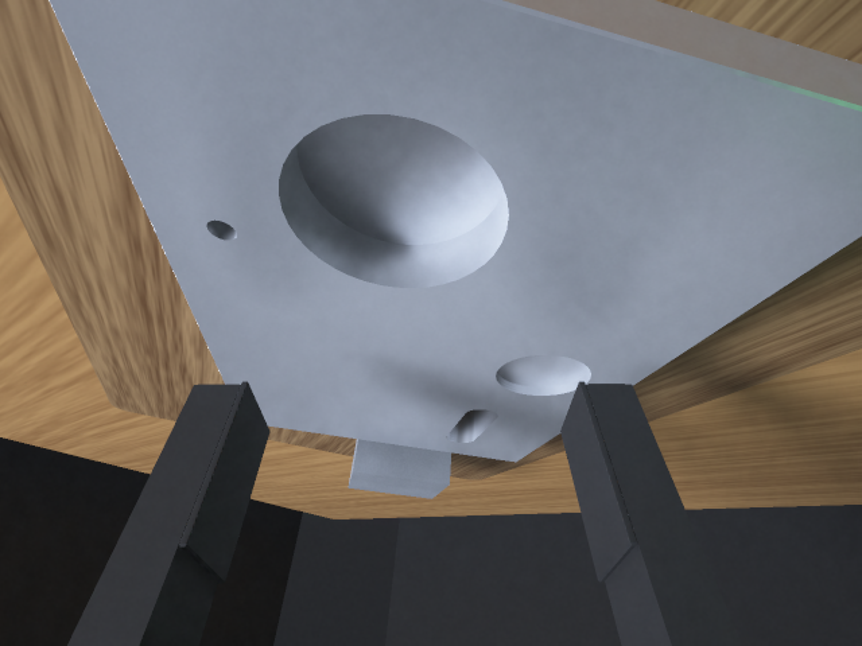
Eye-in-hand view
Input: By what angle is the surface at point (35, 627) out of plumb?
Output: 0 deg
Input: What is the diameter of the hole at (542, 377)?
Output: 3.2 cm
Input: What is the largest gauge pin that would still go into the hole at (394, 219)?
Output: 4.8 cm
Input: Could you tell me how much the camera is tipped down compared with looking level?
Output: 32 deg
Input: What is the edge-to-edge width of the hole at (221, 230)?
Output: 0.7 cm
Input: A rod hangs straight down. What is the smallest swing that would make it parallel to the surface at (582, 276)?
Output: 90 deg
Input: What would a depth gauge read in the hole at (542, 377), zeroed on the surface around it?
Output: 0.3 cm
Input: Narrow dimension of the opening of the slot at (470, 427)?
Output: 1.4 cm
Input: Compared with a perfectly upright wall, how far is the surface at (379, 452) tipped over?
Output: 0 deg
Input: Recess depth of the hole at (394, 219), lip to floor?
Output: 1.5 cm
